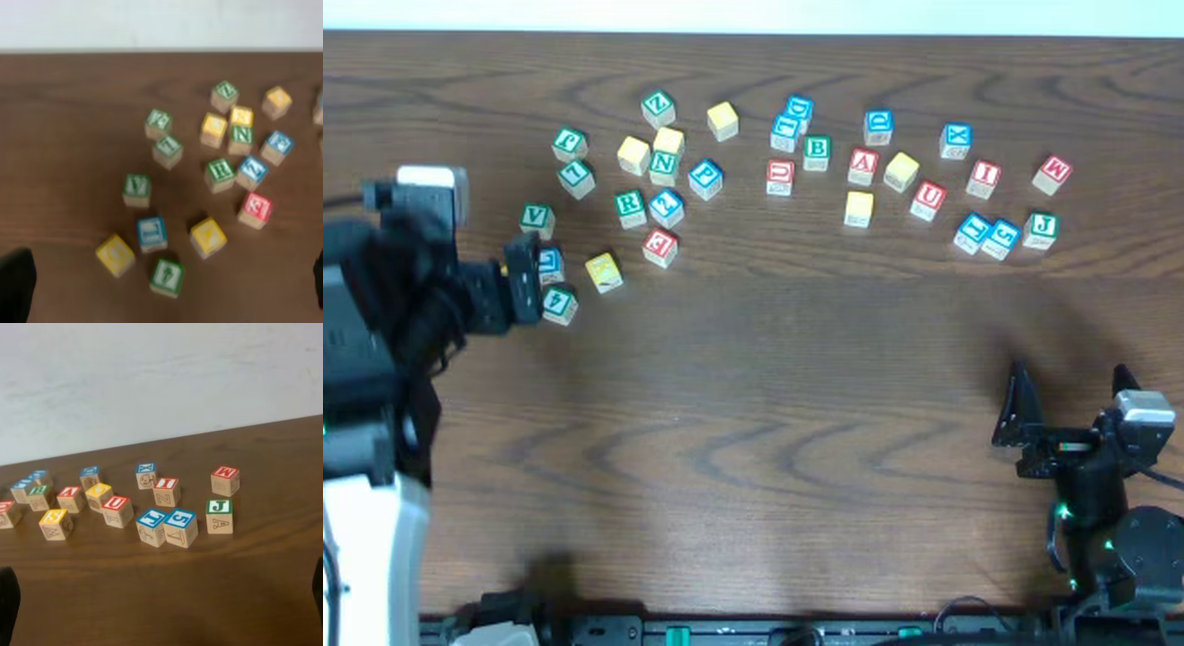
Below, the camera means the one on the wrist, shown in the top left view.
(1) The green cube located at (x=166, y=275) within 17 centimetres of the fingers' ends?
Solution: no
